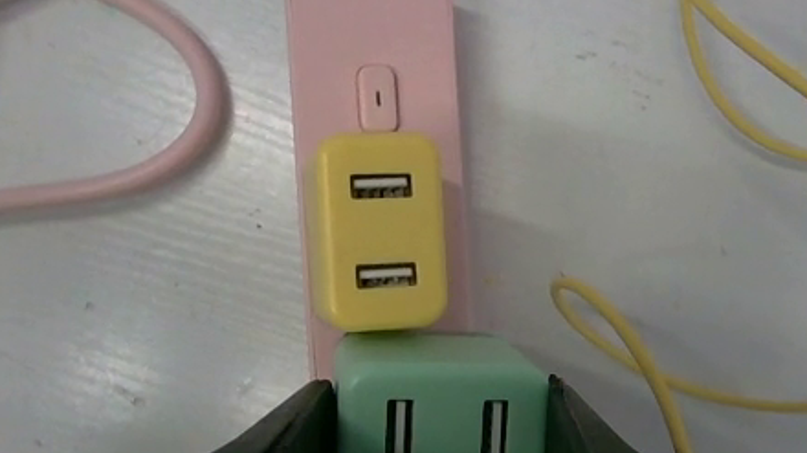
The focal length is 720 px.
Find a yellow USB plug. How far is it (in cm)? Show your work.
Position in the image: (384, 230)
Edges: (371, 133), (380, 329)
Span in the image = sqrt((380 - 371)^2 + (329 - 133)^2) = 196 px
Actual span: about 4.0 cm
Distance = focal length * actual span / span in the image = 720 * 4.0 / 196 = 14.7 cm
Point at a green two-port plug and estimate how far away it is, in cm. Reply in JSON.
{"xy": [442, 417], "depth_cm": 13.2}
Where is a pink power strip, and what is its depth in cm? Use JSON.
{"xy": [386, 41], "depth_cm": 18.4}
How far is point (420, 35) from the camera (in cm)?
18.5
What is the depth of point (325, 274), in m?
0.149
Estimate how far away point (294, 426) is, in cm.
11.7
